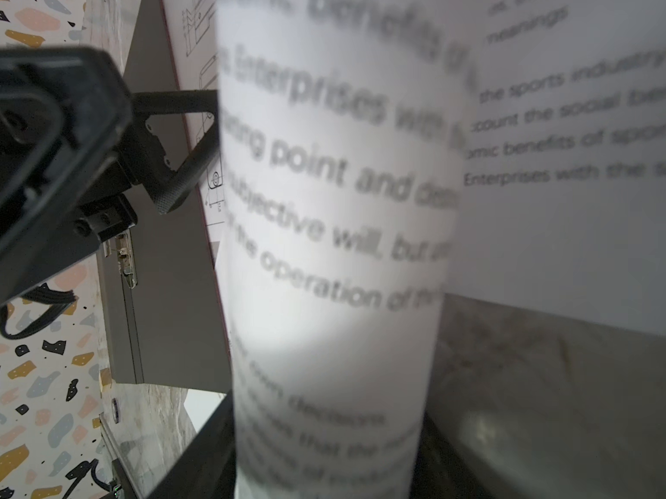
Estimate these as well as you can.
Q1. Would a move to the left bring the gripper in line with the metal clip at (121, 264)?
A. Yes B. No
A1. A

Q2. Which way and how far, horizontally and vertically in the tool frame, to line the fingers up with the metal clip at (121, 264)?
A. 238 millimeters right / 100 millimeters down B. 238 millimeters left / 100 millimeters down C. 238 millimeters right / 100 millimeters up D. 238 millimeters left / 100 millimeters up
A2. B

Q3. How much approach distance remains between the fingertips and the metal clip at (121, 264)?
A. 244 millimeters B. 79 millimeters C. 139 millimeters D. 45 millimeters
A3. A

